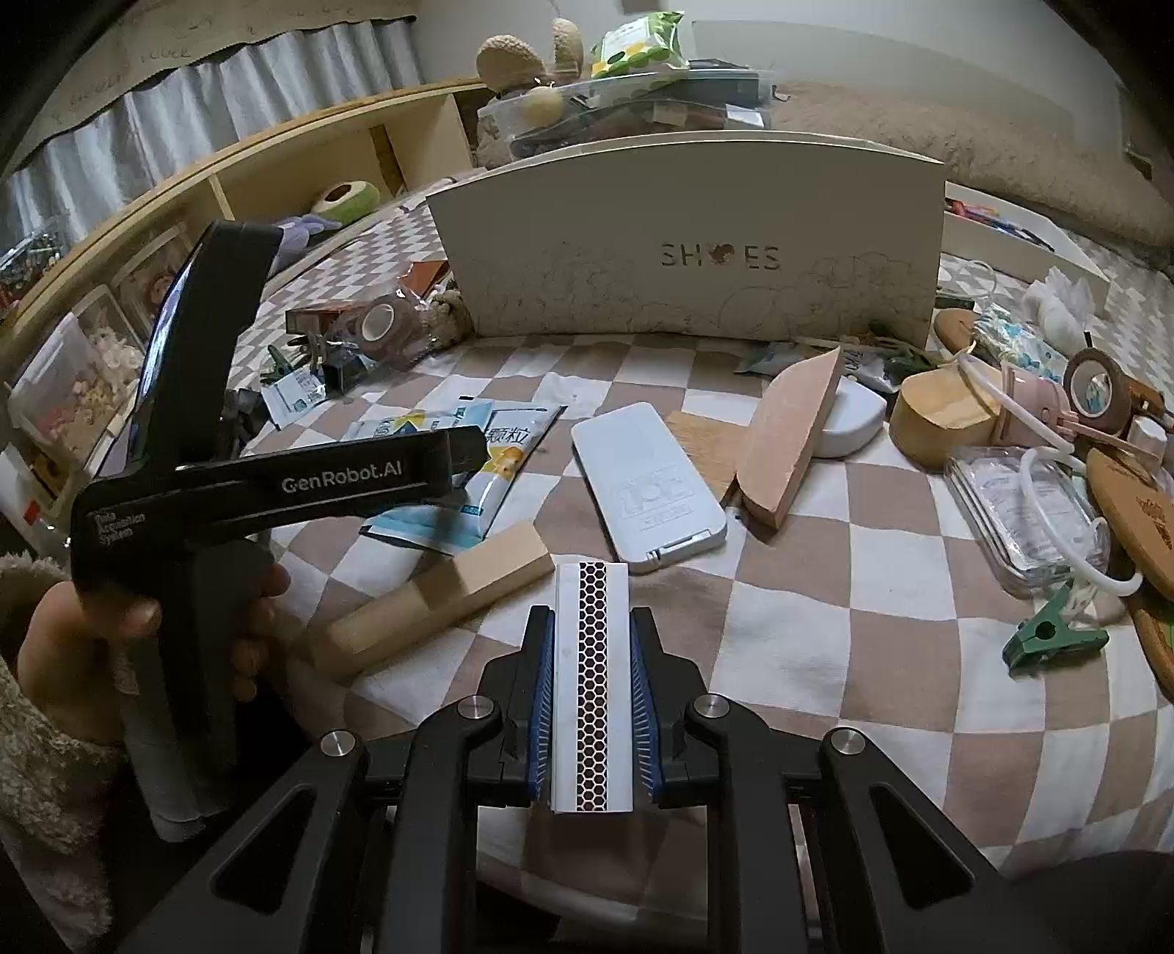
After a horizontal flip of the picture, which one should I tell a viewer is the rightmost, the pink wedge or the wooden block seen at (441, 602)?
The wooden block.
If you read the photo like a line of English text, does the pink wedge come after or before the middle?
After.
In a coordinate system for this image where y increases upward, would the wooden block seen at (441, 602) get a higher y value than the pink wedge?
No.
